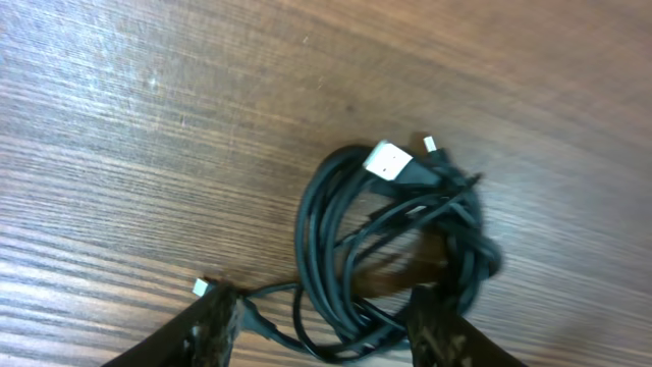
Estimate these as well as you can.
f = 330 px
(1) The spot at (257, 113) — depth? Round it.
Solution: 14 centimetres.
(2) Range to the spot at (152, 168)? Round it.
Solution: 14 centimetres.
(3) The spot at (254, 207) vs the spot at (202, 334): is the first one nearer the camera? (yes/no)
Solution: No.
(4) The spot at (392, 277) is how far from the camera? Round it.
Solution: 16 centimetres.
(5) Straight-line distance, the spot at (97, 223) to the spot at (392, 277)? Round it.
Solution: 14 centimetres.
(6) closest to cam between the spot at (97, 223) and the spot at (559, 171)?
Solution: The spot at (97, 223).
